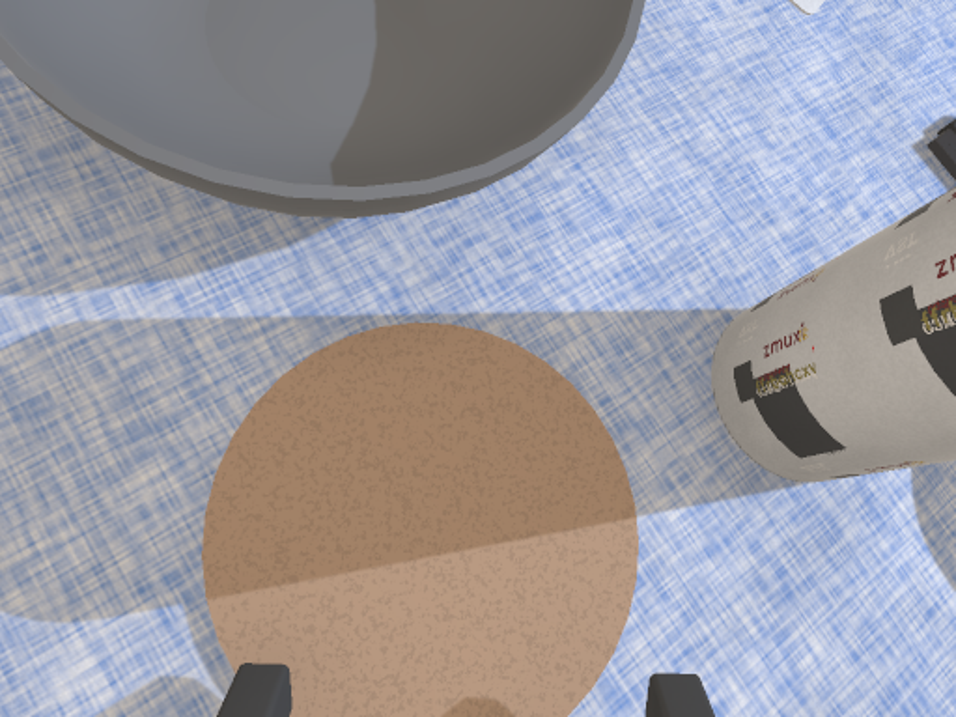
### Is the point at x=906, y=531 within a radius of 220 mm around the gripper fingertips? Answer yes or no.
Yes

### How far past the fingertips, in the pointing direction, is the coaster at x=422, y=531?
29 mm

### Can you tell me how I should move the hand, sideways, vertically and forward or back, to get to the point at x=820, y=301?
Right by 78 mm, up by 74 mm, forward by 37 mm

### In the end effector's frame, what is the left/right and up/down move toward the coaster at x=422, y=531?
Left by 11 mm, up by 19 mm

